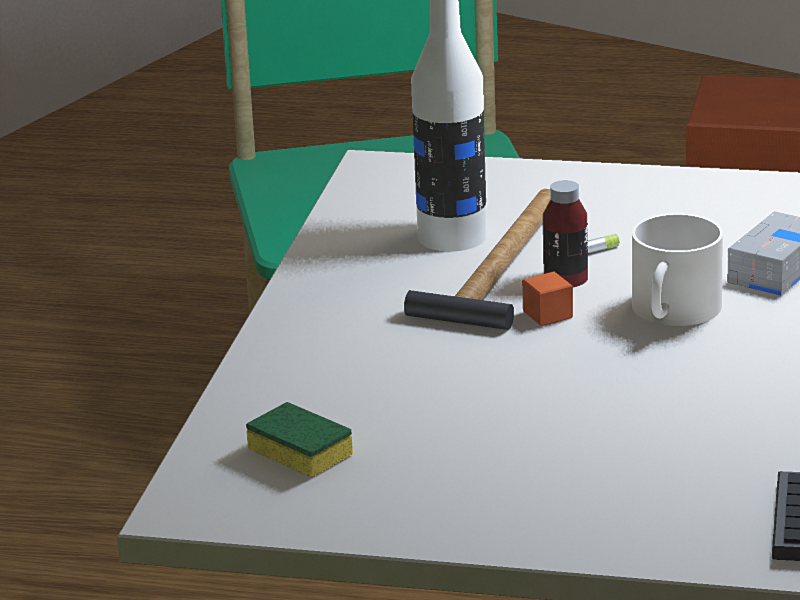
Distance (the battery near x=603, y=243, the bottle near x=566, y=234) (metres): 0.1
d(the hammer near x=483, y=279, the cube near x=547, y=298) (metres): 0.1
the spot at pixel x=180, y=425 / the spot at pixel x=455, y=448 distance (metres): 1.8
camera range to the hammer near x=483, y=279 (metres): 2.7
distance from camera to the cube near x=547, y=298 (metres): 2.6
